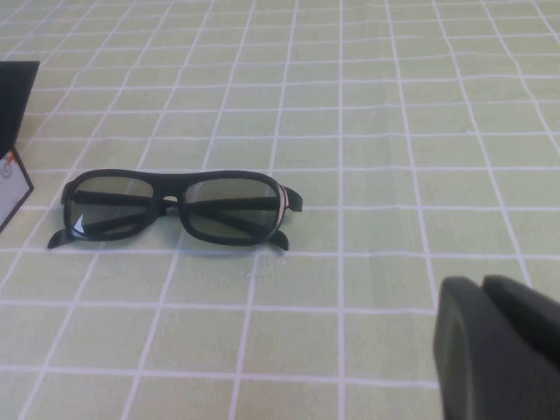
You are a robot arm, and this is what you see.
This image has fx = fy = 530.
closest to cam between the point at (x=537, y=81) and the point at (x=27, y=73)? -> the point at (x=27, y=73)
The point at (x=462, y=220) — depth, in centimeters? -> approximately 31.9 cm
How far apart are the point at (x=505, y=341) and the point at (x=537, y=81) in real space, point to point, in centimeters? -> approximately 40.8 cm
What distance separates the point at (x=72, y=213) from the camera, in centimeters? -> approximately 34.0 cm
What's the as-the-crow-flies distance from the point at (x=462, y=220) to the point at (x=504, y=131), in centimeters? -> approximately 10.2 cm
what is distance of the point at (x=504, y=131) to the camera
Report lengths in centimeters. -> approximately 38.0 cm
